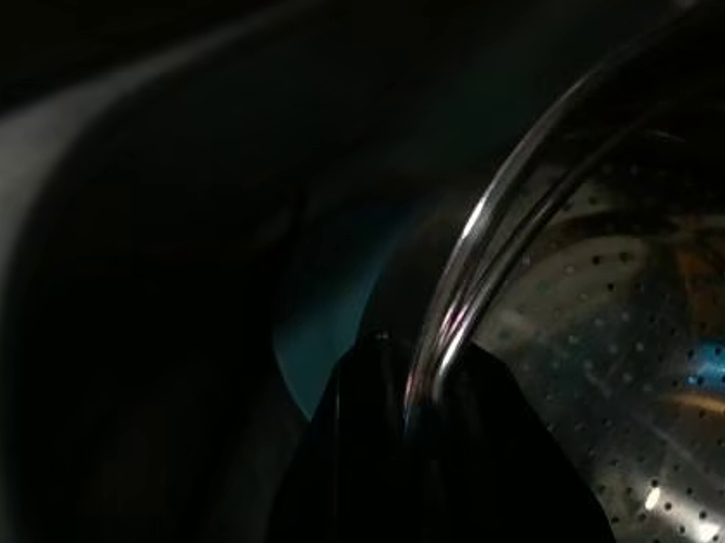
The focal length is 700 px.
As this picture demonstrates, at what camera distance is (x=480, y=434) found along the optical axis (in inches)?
3.23

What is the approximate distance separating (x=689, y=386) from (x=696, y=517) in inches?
1.22

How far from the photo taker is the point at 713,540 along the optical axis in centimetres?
16.5

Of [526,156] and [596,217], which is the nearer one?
[526,156]

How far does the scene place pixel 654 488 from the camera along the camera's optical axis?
0.164m

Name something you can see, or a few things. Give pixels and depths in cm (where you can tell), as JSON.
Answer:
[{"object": "light-blue dish", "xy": [314, 320]}, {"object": "colander", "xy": [665, 421], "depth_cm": 16.3}]

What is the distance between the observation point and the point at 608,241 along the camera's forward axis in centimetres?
15.4

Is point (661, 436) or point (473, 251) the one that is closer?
point (473, 251)

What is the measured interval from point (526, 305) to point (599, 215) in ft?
0.080

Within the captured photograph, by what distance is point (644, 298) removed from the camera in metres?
0.158

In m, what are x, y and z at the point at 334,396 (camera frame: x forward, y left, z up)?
(0.085, 0.003, -0.015)

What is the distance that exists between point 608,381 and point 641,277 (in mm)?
25

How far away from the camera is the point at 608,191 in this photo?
0.146 meters

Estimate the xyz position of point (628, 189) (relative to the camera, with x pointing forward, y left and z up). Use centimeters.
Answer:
(14.7, -5.6, 1.7)

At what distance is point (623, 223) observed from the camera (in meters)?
0.153

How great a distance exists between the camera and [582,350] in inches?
6.19

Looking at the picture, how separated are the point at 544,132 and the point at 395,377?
36mm
